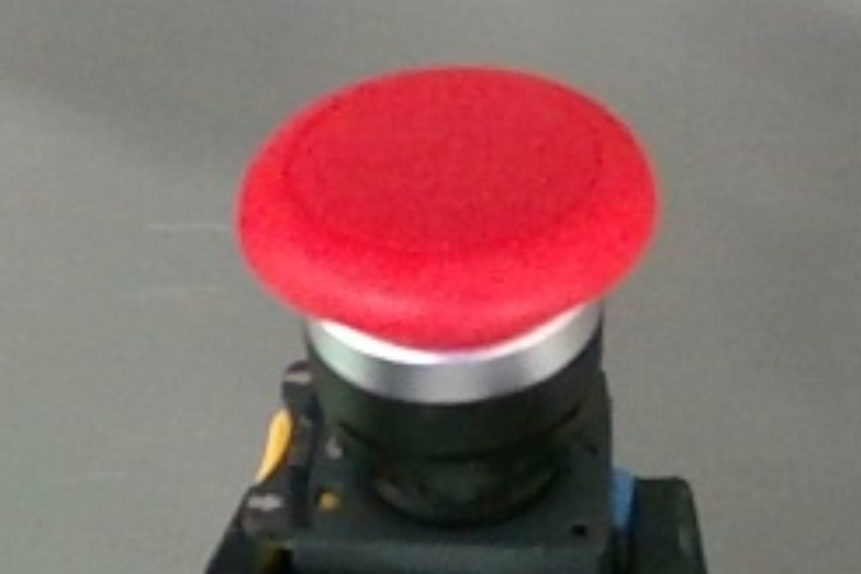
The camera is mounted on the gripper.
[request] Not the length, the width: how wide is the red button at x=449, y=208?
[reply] About 1.6 inches.
